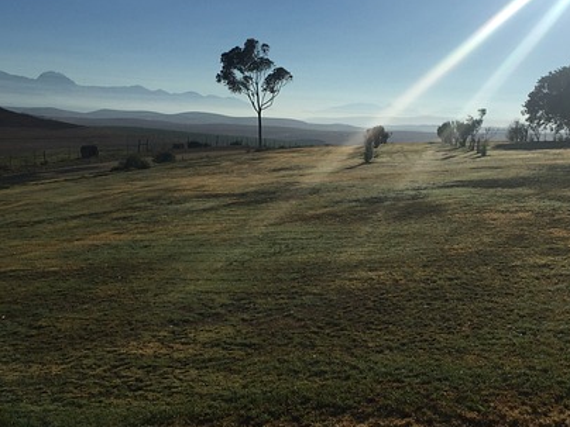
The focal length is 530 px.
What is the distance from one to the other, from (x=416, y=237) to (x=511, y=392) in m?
8.74

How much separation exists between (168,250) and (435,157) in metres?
34.7

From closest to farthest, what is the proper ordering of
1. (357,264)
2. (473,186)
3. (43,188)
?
(357,264)
(473,186)
(43,188)

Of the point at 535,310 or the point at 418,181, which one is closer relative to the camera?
the point at 535,310

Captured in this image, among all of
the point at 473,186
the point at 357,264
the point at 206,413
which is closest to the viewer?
the point at 206,413

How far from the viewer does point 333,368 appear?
778 centimetres

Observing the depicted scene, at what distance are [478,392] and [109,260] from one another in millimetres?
11110

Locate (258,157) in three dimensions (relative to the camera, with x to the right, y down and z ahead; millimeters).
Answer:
(-2701, -5854, 55190)

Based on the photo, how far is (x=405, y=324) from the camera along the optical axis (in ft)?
29.9

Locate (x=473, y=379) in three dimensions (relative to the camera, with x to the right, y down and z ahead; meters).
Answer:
(2.54, 2.24, 7.12)

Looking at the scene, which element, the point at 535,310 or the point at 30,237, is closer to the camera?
the point at 535,310

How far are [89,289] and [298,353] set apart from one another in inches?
243

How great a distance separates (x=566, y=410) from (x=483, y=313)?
3.03 metres

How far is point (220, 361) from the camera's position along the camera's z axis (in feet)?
27.3

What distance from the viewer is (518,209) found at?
18206 mm

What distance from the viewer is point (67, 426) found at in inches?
266

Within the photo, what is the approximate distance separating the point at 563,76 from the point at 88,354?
262ft

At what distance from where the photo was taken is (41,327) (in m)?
10.2

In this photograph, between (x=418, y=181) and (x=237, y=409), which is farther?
(x=418, y=181)

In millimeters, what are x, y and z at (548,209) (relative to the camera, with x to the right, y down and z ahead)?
(8864, -141, 17773)

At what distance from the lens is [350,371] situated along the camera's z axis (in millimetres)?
7655

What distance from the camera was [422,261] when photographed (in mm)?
12708

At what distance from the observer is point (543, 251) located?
1263cm
